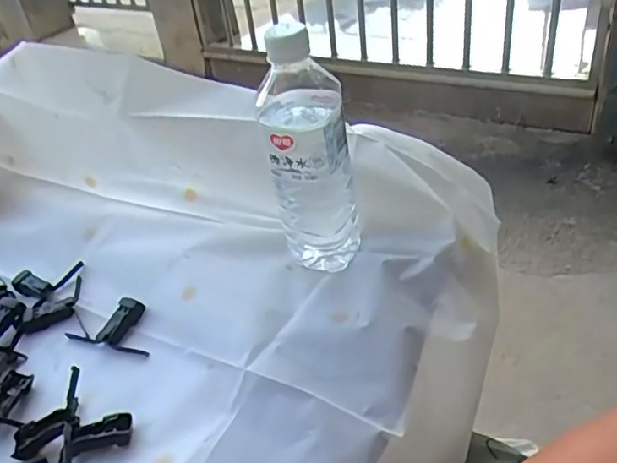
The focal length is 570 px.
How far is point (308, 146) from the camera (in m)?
0.433
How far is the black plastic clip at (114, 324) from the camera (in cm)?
49.5
